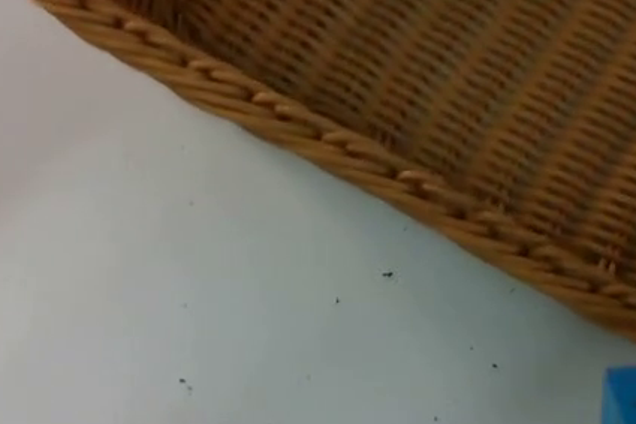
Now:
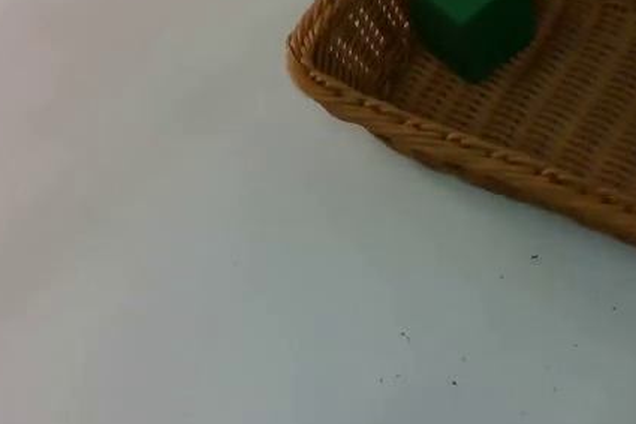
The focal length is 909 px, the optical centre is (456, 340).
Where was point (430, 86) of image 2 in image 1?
out of view
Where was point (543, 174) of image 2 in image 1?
[401, 178]
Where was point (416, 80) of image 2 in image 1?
out of view
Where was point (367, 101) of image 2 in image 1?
[129, 21]
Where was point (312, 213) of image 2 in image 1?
[59, 173]
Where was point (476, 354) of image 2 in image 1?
[292, 421]
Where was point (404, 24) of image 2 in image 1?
out of view
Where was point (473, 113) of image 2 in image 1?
[314, 40]
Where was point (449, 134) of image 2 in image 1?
[257, 93]
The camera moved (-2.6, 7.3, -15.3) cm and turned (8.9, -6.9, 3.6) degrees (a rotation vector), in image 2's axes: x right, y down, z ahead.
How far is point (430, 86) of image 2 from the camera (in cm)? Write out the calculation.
Same point in image 1: out of view, so can't triangulate
Depth ≈ 53.3 cm
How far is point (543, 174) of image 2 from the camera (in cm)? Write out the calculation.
Same point in image 1: (401, 178)
Lens distortion: small
Without the rotation = (401, 178) rotated by (-8.9, 6.9, -3.6) degrees = (505, 321)
Shift in y = 321 − 174 = 147 px
Pixels from centre = 321 − 340 = -19 px
Depth = (focal length × move down − pixels from centre × move ahead) / shift = (909 × 7.3 − (-19) × (-15.3)) / 147 = (6635.7 − 290.7) / 147 = 6345 / 147 = 43.2 cm
